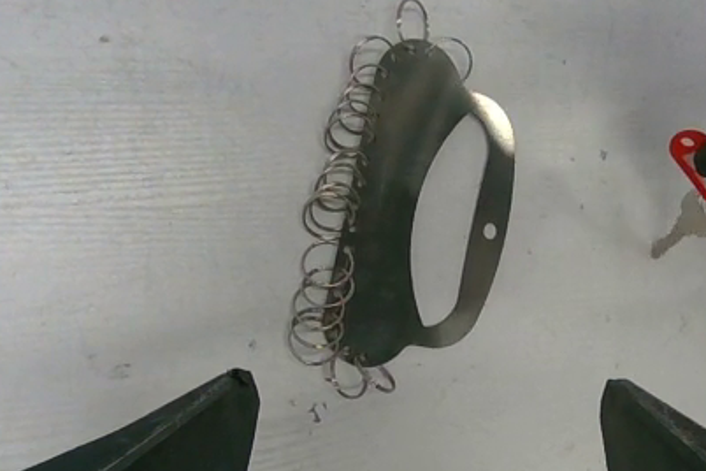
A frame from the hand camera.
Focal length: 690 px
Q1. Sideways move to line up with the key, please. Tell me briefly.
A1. Best guess: 0.147 m right.

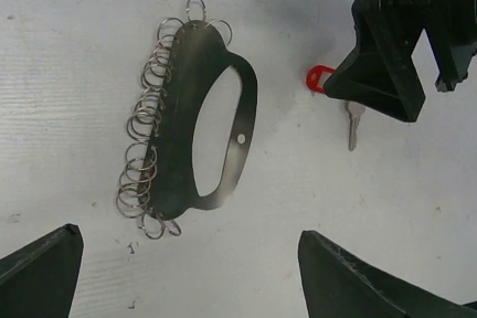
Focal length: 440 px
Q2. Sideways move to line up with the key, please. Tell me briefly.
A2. Best guess: 0.139 m right.

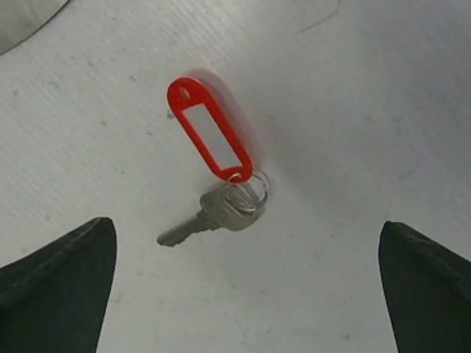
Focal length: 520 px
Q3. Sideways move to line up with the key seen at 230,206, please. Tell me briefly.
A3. Best guess: 0.008 m left.

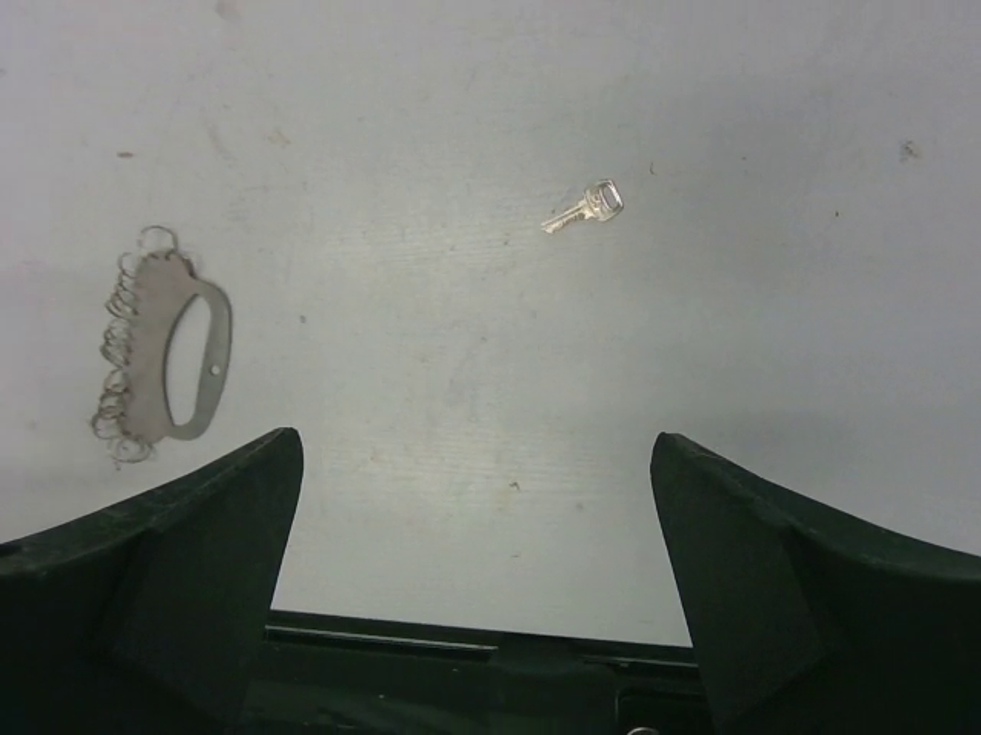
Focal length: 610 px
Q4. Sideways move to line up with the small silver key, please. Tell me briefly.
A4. Best guess: 0.075 m right.

